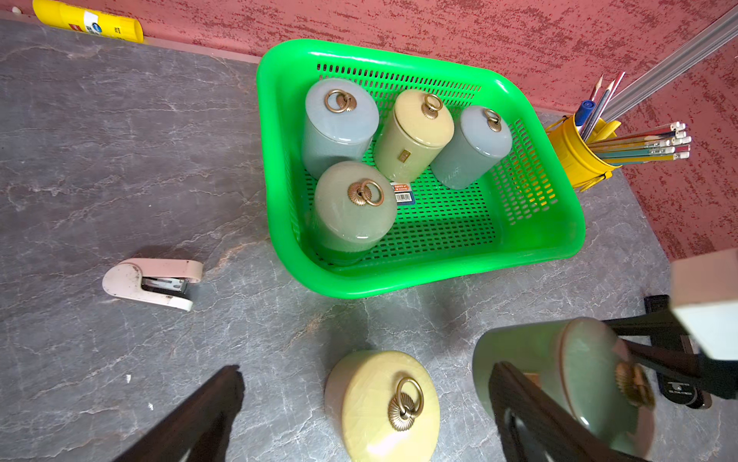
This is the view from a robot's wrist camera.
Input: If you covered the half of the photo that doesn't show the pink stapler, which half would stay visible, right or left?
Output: left
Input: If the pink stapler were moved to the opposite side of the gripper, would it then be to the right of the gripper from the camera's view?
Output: yes
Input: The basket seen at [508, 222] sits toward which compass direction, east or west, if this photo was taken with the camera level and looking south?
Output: west
